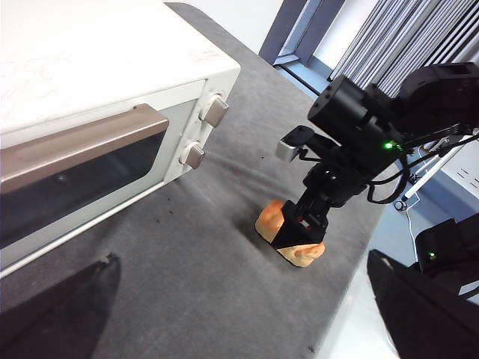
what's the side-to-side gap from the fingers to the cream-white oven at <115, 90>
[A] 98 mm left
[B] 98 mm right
[A]
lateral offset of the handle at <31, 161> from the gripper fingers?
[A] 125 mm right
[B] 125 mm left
[B]
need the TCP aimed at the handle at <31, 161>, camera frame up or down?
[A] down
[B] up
[B]
